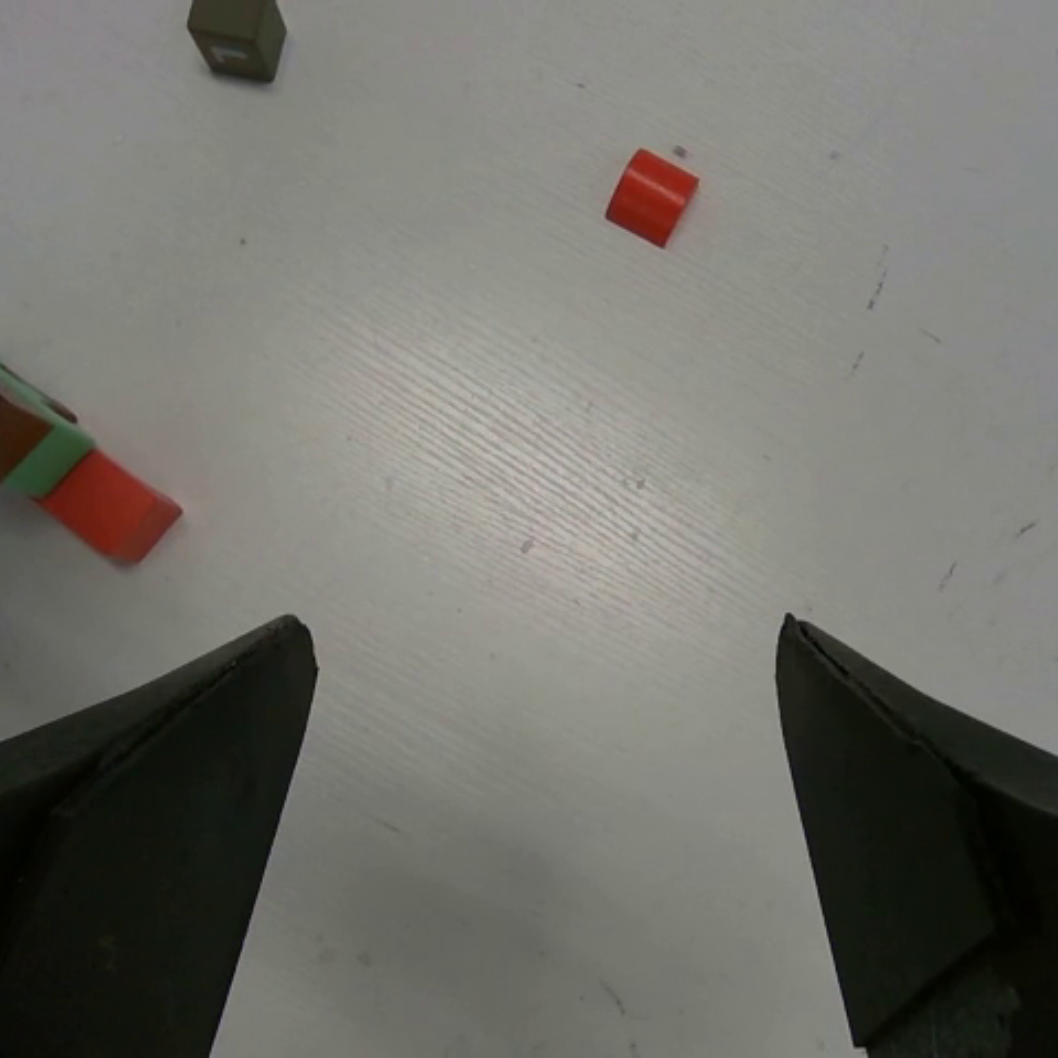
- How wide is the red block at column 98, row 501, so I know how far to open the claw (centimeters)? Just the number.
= 4.1
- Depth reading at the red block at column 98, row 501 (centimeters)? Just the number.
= 33.5
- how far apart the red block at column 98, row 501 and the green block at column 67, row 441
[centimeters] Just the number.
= 2.7
